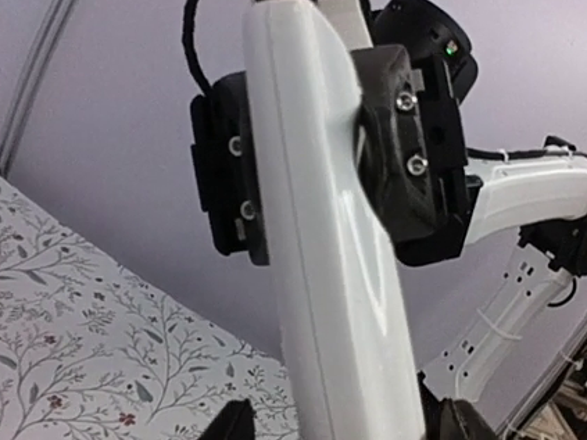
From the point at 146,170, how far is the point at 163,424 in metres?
0.409

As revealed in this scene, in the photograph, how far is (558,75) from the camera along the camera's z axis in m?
0.590

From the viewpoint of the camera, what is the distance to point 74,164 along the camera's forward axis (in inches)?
29.75

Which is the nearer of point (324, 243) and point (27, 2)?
point (324, 243)

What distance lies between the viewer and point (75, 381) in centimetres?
44.7

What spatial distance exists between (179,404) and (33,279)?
24.5 centimetres

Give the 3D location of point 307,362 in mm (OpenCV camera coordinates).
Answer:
(2, 23, 75)

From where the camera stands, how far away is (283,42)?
8.4 cm

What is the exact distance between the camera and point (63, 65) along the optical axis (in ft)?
2.380

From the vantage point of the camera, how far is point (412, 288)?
691mm

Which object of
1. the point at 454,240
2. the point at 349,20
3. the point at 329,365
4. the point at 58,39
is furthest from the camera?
the point at 58,39

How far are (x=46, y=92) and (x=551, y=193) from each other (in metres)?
0.786

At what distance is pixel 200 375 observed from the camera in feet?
1.868

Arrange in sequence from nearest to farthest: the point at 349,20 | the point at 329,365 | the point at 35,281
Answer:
the point at 329,365, the point at 349,20, the point at 35,281

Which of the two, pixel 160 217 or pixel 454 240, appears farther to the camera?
pixel 160 217

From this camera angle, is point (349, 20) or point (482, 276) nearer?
point (349, 20)

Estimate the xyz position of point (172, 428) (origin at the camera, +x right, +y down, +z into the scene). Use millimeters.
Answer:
(-131, 221, 463)

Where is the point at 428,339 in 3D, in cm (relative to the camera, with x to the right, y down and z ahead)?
(20.7, 19.0, 70.6)

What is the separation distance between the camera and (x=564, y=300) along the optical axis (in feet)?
1.465

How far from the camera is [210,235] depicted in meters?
0.732

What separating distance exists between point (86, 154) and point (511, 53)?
2.269 feet
